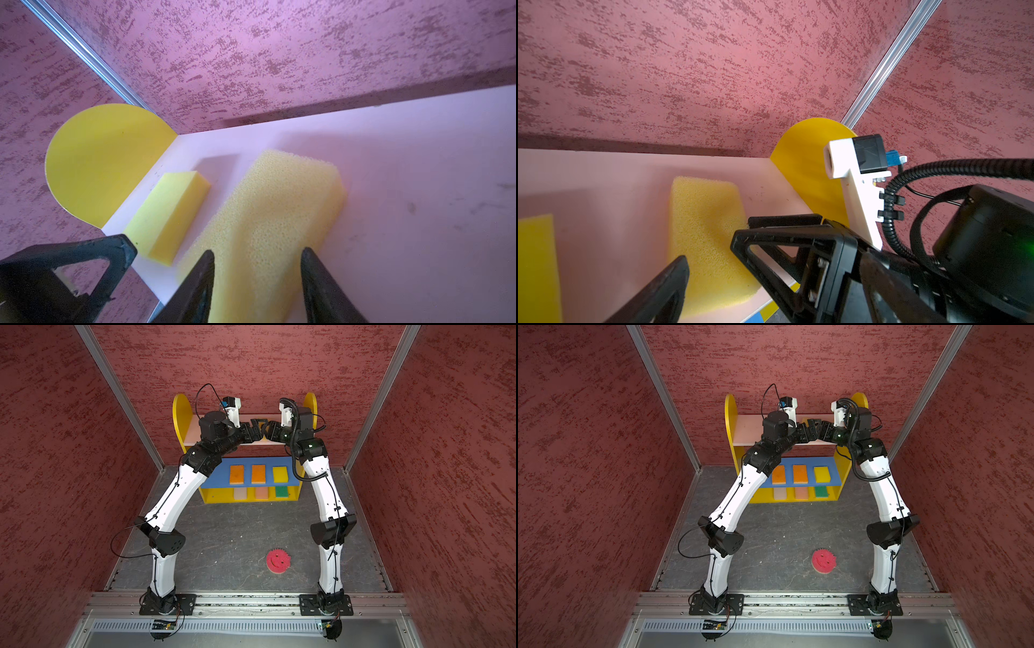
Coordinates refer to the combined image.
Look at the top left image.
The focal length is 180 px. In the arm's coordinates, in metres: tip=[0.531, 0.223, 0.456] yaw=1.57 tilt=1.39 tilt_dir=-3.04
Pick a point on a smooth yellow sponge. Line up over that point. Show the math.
Smooth yellow sponge: at (173, 206)
Going straight down, the gripper lands at: (272, 277)
Offset right in the picture ≈ -0.093 m
Offset up in the picture ≈ 0.070 m
Picture right, in the arm's axes = (cos(yaw), sin(yaw)) = (cos(1.57), sin(1.57)) = (0.001, 1.000)
Picture up, in the arm's axes = (-sin(yaw), cos(yaw)) = (-1.000, 0.001)
Move = offset right × picture right + offset up × picture up = -0.093 × (0.001, 1.000) + 0.070 × (-1.000, 0.001) = (-0.070, -0.093) m
New position = tip + move = (0.531, 0.223) + (-0.070, -0.093) = (0.461, 0.130) m
Distance to move = √((-0.070)² + (-0.093)²) = 0.116 m
Lined up before moving (within 0.02 m)? 0.116 ≥ 0.02, so no
